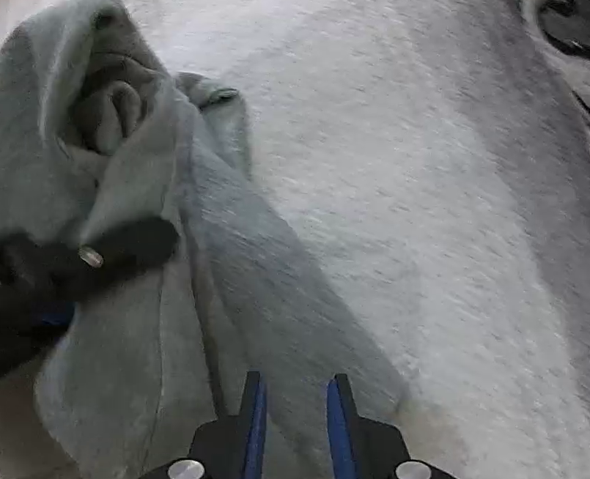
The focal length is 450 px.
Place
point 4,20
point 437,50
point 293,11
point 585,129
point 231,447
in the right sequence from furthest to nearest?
point 4,20 → point 293,11 → point 437,50 → point 585,129 → point 231,447

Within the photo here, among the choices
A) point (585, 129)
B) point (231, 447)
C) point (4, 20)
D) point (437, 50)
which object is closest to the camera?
point (231, 447)

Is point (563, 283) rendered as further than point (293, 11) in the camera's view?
No

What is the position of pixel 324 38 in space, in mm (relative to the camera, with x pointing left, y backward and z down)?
(-13, -182, -87)

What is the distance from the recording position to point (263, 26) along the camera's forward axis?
19.8cm

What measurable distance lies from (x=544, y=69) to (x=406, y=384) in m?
0.126

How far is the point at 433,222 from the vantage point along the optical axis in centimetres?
15.5

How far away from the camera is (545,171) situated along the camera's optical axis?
13.7 centimetres

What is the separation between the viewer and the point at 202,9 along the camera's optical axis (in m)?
0.219

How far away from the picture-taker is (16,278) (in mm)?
110

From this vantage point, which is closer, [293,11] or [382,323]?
[382,323]

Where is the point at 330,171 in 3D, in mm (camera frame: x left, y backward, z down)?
(-14, -176, -27)

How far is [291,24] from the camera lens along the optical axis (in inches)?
7.52

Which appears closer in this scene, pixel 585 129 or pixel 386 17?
pixel 585 129

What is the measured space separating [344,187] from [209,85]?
0.280 feet

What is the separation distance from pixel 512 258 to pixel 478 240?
1.4 cm

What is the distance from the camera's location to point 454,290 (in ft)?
0.491

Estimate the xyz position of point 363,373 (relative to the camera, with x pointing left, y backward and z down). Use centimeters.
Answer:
(-2.5, -15.9, 4.9)

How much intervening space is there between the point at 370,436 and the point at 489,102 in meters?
0.122

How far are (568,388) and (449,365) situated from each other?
0.044 meters

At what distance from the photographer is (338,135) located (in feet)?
0.575

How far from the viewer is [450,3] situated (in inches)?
6.15

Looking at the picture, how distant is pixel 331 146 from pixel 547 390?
0.121 meters
